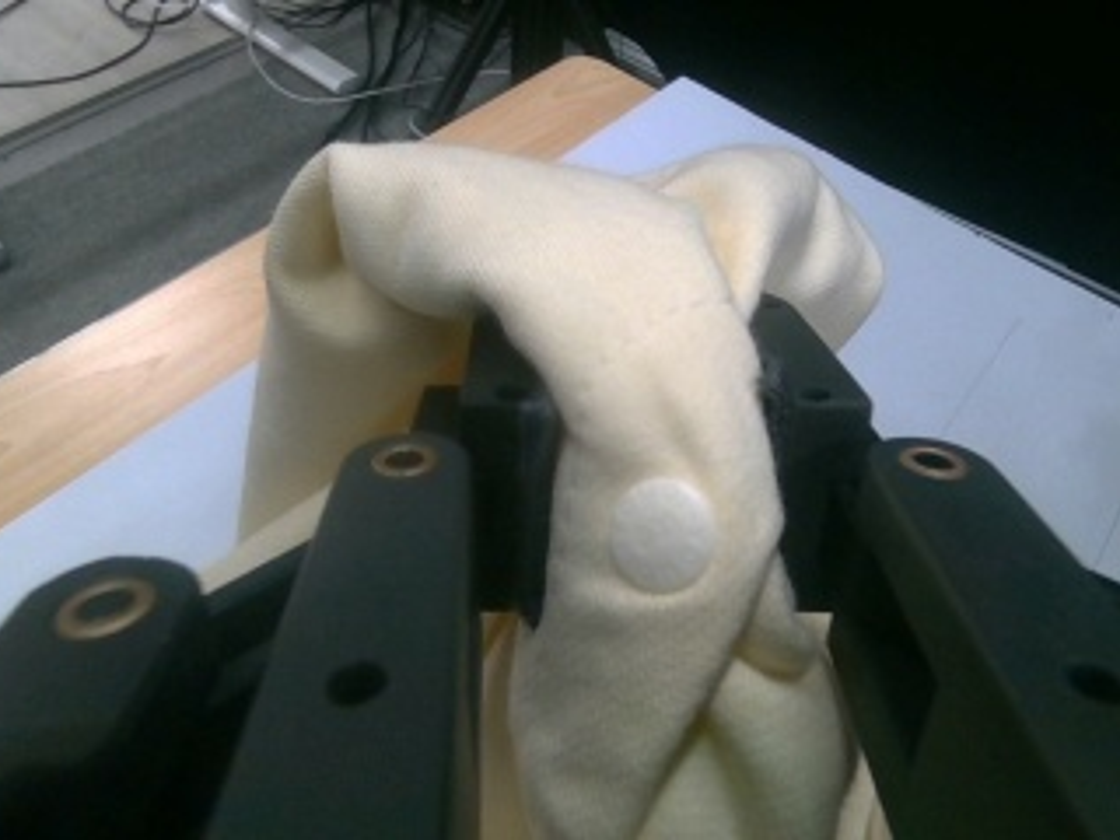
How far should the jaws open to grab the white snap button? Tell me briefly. roughly 1.1cm
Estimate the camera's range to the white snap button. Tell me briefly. Approximately 7.9cm.
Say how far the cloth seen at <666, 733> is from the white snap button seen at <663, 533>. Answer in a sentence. They're about 2.1cm apart.
